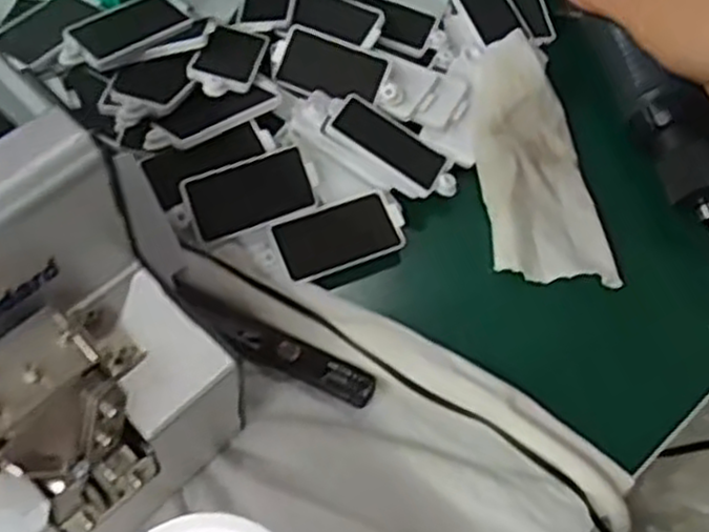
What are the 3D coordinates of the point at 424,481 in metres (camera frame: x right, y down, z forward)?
(0.029, 0.089, 0.338)

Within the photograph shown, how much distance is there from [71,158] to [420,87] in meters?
0.227

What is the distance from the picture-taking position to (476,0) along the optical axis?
0.465 metres

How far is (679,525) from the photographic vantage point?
2.797 feet

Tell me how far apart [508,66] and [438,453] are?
208 mm

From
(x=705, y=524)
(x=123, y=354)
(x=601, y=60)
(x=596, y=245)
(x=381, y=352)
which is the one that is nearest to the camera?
(x=123, y=354)

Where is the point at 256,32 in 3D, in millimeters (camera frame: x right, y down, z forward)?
(-53, -128, 440)

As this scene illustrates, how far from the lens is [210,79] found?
1.302ft

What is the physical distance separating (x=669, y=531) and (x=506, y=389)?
62.4 centimetres

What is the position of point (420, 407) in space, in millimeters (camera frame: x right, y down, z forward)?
(29, 62, 355)

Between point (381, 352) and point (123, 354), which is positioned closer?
point (123, 354)

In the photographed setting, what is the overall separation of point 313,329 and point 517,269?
0.338ft

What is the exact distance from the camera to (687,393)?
0.382 m

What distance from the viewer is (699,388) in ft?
1.250

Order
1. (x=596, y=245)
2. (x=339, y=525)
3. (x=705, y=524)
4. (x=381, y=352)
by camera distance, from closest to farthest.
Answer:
1. (x=339, y=525)
2. (x=381, y=352)
3. (x=596, y=245)
4. (x=705, y=524)

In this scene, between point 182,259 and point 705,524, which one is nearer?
point 182,259

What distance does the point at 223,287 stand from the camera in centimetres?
36.6

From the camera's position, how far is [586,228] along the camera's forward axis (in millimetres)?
403

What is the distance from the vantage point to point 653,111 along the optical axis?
417 millimetres

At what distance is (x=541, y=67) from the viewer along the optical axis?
0.429 m

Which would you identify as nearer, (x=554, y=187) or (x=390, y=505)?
(x=390, y=505)

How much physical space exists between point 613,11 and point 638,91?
4.4cm

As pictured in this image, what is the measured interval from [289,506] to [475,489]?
0.255ft
